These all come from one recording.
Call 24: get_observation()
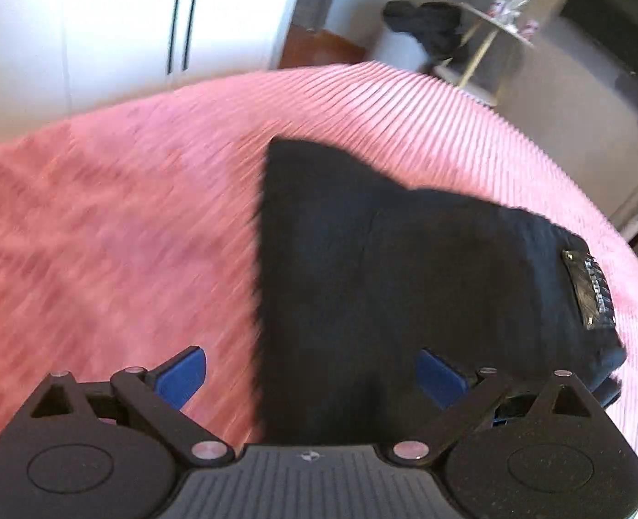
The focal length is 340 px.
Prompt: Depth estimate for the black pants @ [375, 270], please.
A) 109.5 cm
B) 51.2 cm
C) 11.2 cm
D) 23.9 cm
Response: D

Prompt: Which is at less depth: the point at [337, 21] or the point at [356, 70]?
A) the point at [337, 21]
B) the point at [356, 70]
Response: B

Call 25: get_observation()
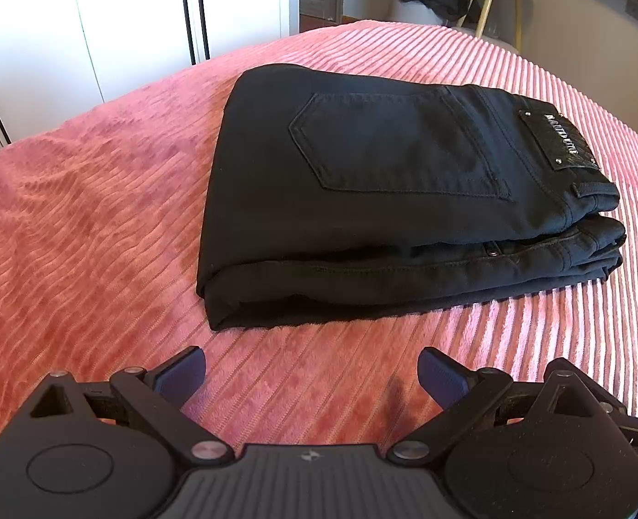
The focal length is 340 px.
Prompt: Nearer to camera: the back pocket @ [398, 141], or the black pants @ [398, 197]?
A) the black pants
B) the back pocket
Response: A

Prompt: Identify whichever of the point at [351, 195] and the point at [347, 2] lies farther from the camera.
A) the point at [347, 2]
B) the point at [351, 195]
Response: A

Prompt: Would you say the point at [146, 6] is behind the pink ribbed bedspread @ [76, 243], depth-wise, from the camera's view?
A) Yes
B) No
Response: A

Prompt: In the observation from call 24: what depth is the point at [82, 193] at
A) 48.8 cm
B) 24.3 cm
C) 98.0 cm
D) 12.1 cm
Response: B

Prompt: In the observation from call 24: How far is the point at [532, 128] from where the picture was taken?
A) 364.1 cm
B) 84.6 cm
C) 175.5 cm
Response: C

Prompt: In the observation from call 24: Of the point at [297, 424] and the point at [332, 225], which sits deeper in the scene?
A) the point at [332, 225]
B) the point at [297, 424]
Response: A

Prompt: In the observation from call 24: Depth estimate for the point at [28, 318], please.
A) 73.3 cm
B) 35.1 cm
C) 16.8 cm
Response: C

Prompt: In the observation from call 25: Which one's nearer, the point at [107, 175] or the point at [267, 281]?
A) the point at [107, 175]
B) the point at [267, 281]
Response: B

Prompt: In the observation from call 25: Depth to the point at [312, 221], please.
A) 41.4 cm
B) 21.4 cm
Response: B

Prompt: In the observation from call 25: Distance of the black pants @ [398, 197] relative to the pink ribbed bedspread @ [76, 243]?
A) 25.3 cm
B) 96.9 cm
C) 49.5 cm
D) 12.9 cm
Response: A

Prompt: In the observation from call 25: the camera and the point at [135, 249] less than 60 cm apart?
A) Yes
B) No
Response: A

